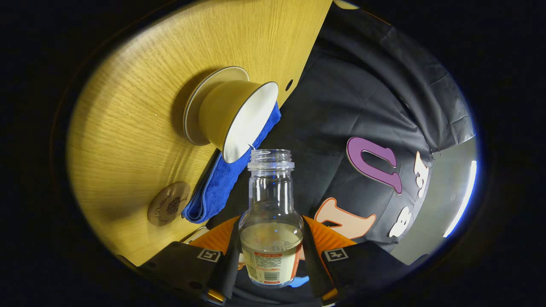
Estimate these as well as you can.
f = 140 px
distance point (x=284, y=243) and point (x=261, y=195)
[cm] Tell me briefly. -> As the crow flies, point (x=284, y=243) to point (x=261, y=195) is 5.3 cm.
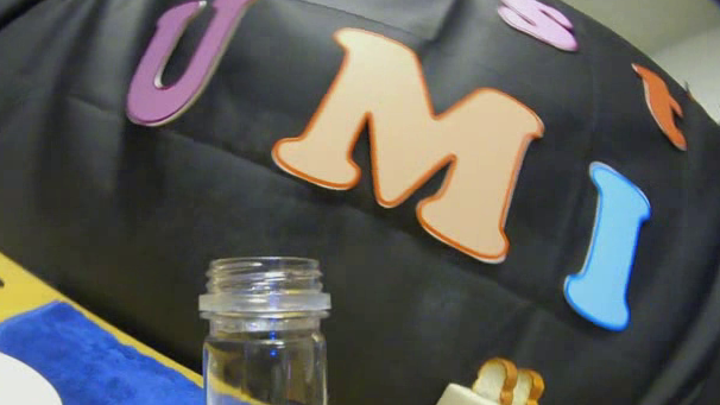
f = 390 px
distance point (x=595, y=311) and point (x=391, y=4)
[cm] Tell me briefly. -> As the crow flies, point (x=595, y=311) to point (x=391, y=4) is 73.4 cm.
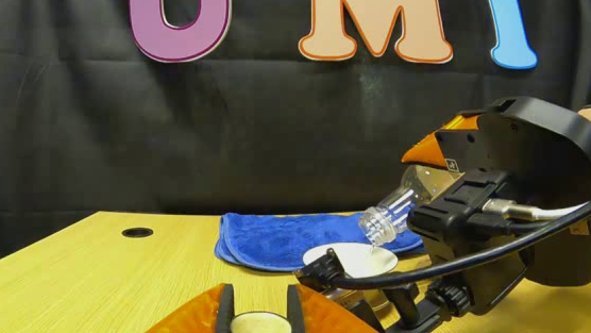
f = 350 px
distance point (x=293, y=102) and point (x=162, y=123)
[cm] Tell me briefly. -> As the crow flies, point (x=293, y=102) to point (x=162, y=123) is 25.7 cm.
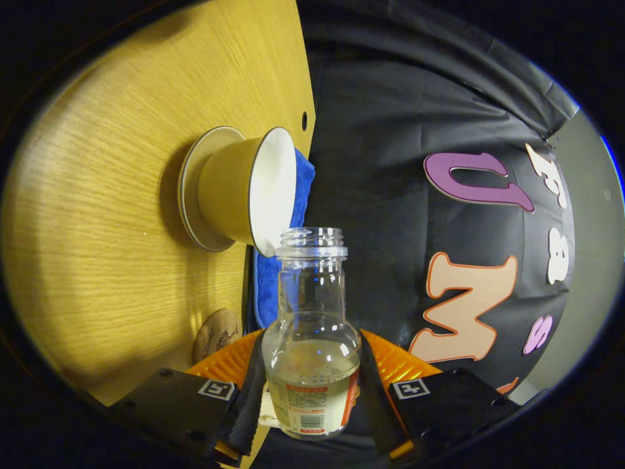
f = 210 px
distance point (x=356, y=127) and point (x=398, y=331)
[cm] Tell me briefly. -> As the crow flies, point (x=356, y=127) to point (x=398, y=331) is 64.8 cm.
